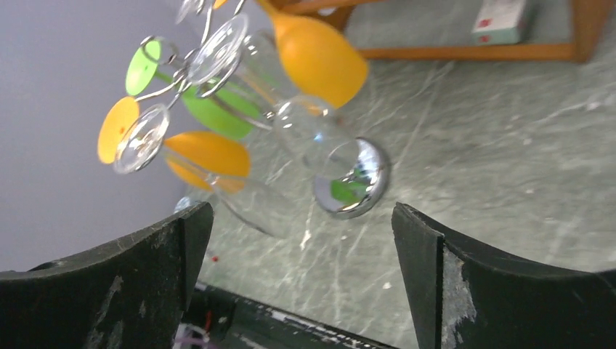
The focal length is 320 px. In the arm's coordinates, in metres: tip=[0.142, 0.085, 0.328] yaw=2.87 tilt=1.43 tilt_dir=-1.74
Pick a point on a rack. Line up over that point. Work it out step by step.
Rack: pixel (576, 54)
Going straight down, the gripper lands at: (476, 296)
Error right in the picture ≈ 0.184 m
Error up in the picture ≈ 0.255 m
Picture right, in the arm's axes = (cos(yaw), sin(yaw)) = (cos(2.87), sin(2.87)) = (-0.963, 0.268)
Picture up, in the arm's axes = (-sin(yaw), cos(yaw)) = (-0.268, -0.963)
Move = error right × picture right + error up × picture up = 0.184 × (-0.963, 0.268) + 0.255 × (-0.268, -0.963) = (-0.246, -0.196) m
Goal = tip + move = (0.142, 0.085) + (-0.246, -0.196) = (-0.104, -0.111) m
Distance to move = √((-0.246)² + (-0.196)²) = 0.315 m
Lined up before moving (within 0.02 m)? 0.315 ≥ 0.02, so no
